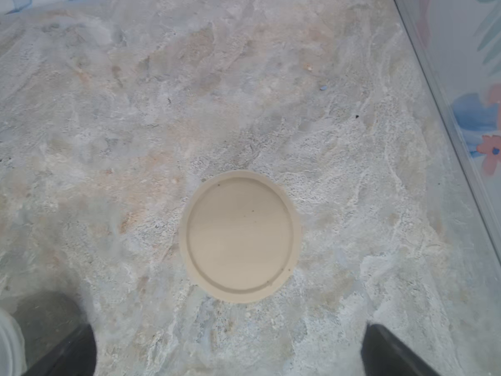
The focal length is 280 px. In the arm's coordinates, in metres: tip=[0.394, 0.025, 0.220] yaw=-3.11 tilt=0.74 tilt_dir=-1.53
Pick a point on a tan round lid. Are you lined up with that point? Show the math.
Tan round lid: at (240, 222)
Going straight down, the gripper lands at: (238, 307)
Offset right in the image ≈ 0.002 m
Offset up in the image ≈ 0.048 m
Image right, in the arm's axes = (cos(yaw), sin(yaw)) = (cos(-3.11), sin(-3.11)) = (-1.000, -0.032)
Image up, in the arm's axes = (-sin(yaw), cos(yaw)) = (0.032, -1.000)
Move = offset right × image right + offset up × image up = 0.002 × (-1.000, -0.032) + 0.048 × (0.032, -1.000) = (0.000, -0.048) m
Goal = tip + move = (0.394, 0.025) + (0.000, -0.048) = (0.394, -0.023) m
Length of the move = √(0.000² + (-0.048)²) = 0.048 m
Lined up (within 0.02 m)? 0.048 ≥ 0.02, so no
